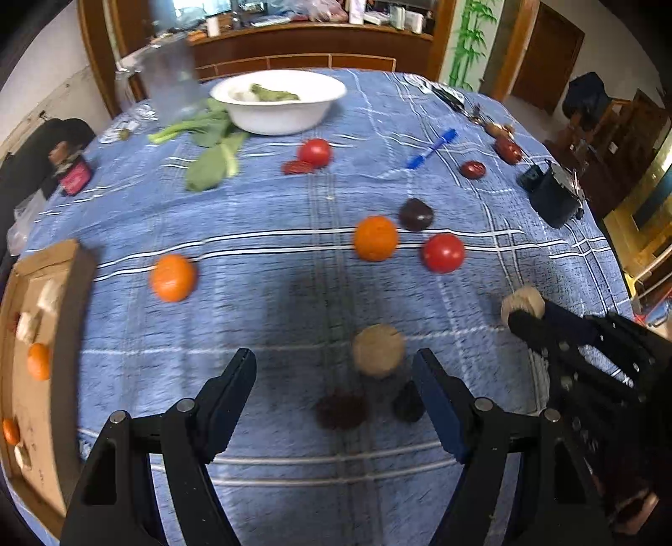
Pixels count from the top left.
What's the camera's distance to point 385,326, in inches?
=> The camera sees point 385,326 at a depth of 5.5 inches.
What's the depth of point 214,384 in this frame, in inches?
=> Seen from the camera, point 214,384 lies at a depth of 3.2 inches.
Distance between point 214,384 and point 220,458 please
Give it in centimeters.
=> Measured point to point, point 214,384 and point 220,458 are 8.0 centimeters apart.
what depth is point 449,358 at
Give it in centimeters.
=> The depth of point 449,358 is 15.1 centimeters.
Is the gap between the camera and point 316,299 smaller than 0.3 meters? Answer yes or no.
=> yes
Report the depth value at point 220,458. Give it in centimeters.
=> The depth of point 220,458 is 11.6 centimeters.
